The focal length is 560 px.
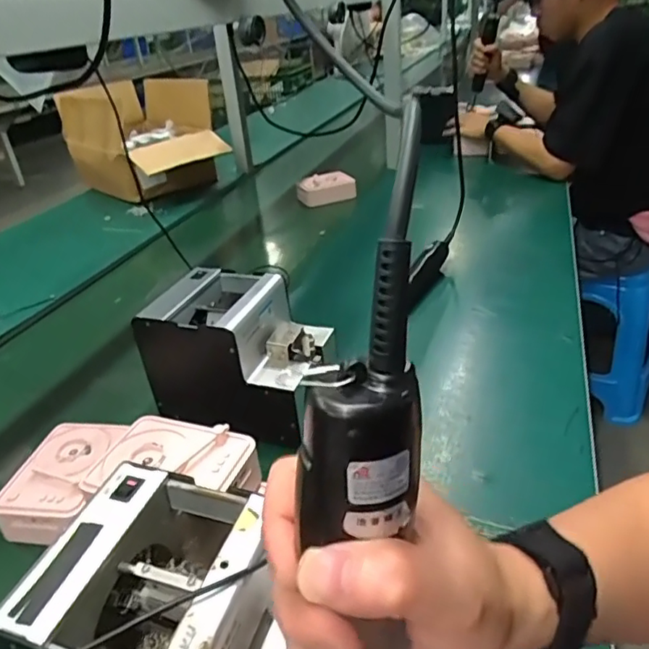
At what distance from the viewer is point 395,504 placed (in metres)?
0.182

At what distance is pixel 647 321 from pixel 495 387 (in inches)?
43.16

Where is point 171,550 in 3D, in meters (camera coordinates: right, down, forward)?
(-0.108, 0.159, 0.393)

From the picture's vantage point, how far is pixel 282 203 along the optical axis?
1.546 metres

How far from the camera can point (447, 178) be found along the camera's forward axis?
139.7 centimetres

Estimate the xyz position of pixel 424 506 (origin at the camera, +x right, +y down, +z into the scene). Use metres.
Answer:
(0.039, 0.071, 0.217)

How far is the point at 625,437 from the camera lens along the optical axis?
5.337ft

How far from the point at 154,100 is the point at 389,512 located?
162.9 cm

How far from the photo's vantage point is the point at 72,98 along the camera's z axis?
5.064 ft

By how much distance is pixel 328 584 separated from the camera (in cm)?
17.5

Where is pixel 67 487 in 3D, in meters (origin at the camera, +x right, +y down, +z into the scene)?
(-0.244, 0.155, 0.532)

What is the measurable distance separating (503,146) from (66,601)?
1383 mm

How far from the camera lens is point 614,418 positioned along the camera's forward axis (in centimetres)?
162.8

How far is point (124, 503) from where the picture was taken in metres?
0.358

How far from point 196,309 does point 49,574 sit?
0.348m

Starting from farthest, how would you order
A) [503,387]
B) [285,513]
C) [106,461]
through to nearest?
[503,387] > [106,461] > [285,513]

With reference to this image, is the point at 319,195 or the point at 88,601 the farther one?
the point at 319,195

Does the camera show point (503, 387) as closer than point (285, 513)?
No

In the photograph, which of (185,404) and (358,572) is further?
(185,404)

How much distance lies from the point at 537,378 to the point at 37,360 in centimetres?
71.9

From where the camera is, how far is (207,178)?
151.3 cm

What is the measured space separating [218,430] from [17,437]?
394 mm

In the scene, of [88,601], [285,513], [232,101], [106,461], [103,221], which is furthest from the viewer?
[232,101]
